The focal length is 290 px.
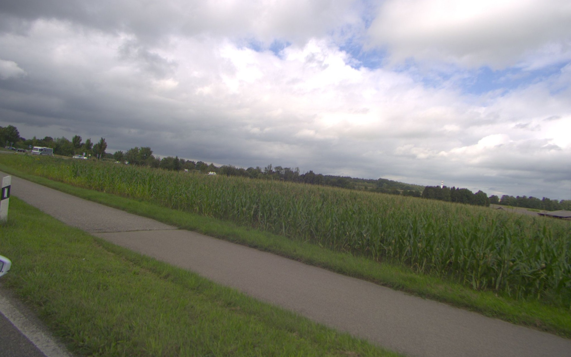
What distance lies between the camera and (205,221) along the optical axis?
34.0ft

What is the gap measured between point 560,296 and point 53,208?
48.0ft

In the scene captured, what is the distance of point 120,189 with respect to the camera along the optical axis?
609 inches

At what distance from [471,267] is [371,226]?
3.58m

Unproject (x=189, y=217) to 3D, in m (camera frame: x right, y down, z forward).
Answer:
(-3.59, 1.08, 10.86)

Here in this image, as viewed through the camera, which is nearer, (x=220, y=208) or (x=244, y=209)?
(x=220, y=208)

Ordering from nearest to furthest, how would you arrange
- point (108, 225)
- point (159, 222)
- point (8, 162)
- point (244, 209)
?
1. point (108, 225)
2. point (159, 222)
3. point (244, 209)
4. point (8, 162)

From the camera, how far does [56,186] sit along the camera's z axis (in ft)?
54.6

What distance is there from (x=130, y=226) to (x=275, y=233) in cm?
454

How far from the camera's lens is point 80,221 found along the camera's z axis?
8754mm

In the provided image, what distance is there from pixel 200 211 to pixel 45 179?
45.9ft

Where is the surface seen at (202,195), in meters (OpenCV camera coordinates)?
(-4.23, 0.43, 14.66)

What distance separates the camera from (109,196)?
46.8 ft

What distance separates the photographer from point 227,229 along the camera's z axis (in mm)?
9299

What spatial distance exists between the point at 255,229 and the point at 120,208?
6019mm

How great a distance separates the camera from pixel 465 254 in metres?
7.31

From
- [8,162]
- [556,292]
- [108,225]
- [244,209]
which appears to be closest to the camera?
[556,292]

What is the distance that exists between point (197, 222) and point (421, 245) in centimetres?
709

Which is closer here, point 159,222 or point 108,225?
point 108,225

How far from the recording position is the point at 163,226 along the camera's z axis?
9816mm

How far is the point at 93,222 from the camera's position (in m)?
8.97

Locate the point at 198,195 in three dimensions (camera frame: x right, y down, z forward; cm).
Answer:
(-445, 41, 1472)

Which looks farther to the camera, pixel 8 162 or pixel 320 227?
pixel 8 162
